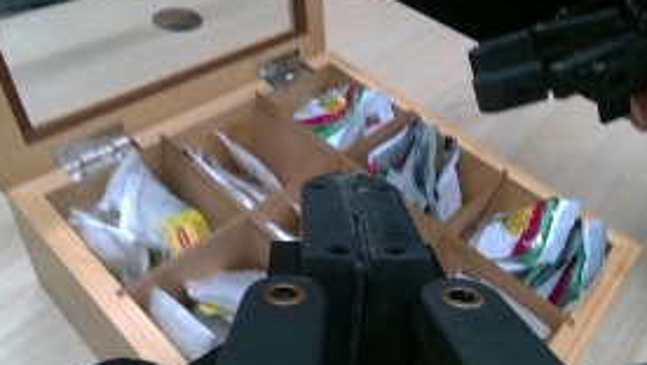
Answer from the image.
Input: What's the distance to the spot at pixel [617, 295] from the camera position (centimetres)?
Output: 35.0 centimetres from the camera.
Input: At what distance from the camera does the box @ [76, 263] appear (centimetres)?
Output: About 20.7 centimetres.
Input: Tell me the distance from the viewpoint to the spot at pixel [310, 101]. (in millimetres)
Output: Depth: 348 millimetres.
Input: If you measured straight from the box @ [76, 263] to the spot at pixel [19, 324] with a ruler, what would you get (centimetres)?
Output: 8.8 centimetres or so.
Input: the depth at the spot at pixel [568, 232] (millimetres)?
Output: About 264 millimetres.
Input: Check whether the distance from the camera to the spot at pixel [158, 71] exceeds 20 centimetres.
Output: yes
